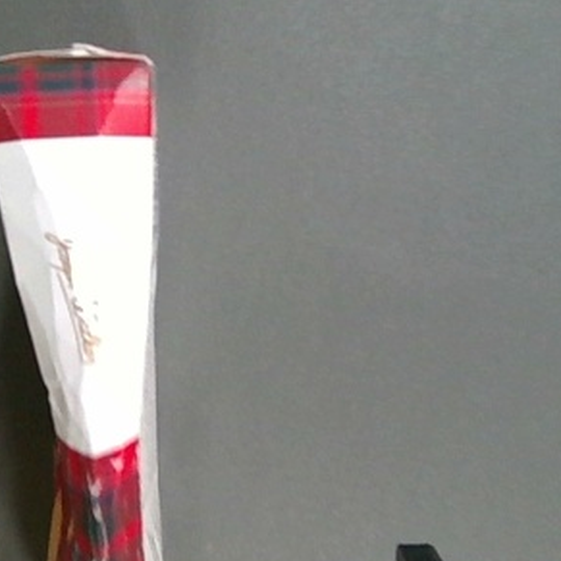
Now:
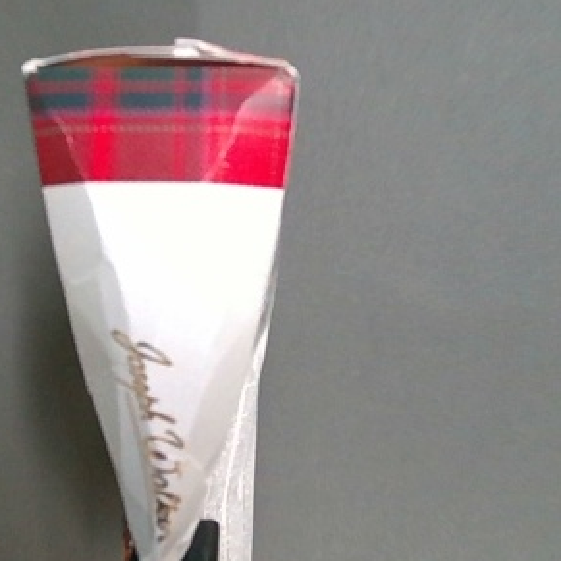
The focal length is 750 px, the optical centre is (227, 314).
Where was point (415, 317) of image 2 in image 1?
[378, 285]
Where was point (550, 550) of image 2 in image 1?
[495, 516]
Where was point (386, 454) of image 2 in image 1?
[343, 422]
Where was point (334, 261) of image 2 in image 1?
[300, 225]
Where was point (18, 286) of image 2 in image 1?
out of view
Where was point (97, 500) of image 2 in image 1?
[44, 468]
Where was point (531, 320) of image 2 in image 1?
[491, 292]
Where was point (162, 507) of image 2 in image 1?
moved
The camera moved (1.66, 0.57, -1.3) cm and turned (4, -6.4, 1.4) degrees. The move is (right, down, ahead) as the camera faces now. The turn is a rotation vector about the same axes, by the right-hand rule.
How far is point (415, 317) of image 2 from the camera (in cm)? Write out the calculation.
In image 1: (378, 285)
Lens distortion: small
Corrected for the turn = (378, 285) rotated by (-4, 6.4, -1.4) degrees = (467, 333)
Parallax in x = 467 - 415 = 52 px
Pixels from centre = 467 - 227 = 240 px
Depth = (focal length × move right - pixels from centre × move ahead) / parallax = (750 × 1.66 - 240 × (-1.3)) / 52 = (1245 - (-312)) / 52 = 1557 / 52 = 29.9 cm
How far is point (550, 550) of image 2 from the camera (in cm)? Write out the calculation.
In image 1: (495, 516)
Lens distortion: small
Corrected for the turn = (495, 516) rotated by (-4, 6.4, -1.4) degrees = (607, 577)
Parallax in x = 607 - 550 = 57 px
Pixels from centre = 607 - 227 = 380 px
Depth = (focal length × move right - pixels from centre × move ahead) / parallax = (750 × 1.66 - 380 × (-1.3)) / 57 = (1245 - (-494)) / 57 = 1739 / 57 = 30.5 cm
